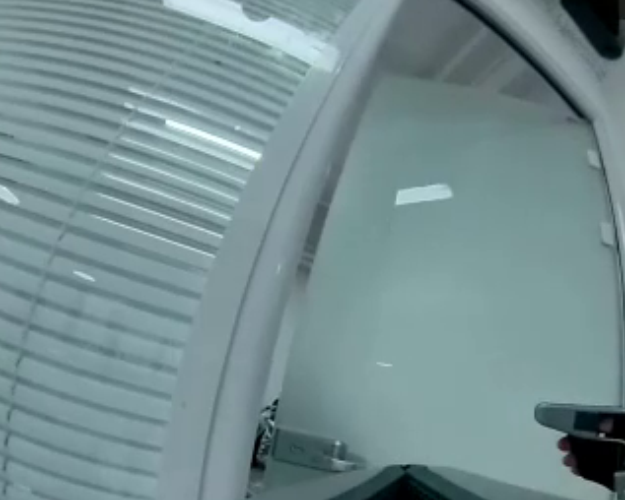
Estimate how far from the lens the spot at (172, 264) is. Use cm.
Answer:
28.0 centimeters.
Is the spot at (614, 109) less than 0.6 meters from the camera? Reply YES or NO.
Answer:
NO.
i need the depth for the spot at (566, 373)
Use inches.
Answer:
17.3 inches.
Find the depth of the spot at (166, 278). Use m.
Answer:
0.274 meters.
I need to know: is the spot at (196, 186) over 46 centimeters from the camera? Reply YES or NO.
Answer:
NO.
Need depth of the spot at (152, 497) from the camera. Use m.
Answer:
0.199 meters.
